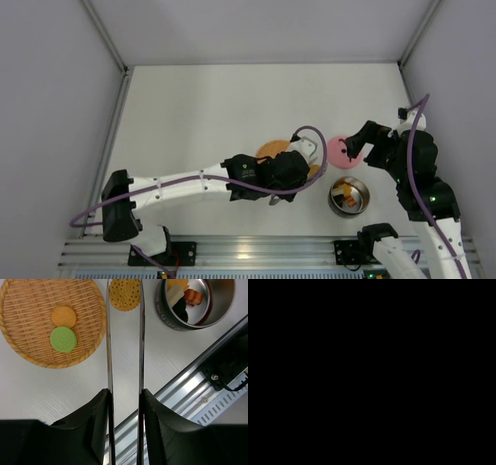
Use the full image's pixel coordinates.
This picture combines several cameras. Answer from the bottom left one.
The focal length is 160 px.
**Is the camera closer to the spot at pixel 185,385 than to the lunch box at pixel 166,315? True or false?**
False.

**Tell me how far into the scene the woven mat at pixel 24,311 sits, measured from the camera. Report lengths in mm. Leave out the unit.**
269

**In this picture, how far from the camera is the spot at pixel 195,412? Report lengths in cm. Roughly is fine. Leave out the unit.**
34

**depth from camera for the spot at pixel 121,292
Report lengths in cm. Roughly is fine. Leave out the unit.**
20

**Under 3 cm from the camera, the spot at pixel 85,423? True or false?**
False.

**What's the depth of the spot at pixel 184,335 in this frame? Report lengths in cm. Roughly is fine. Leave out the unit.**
32

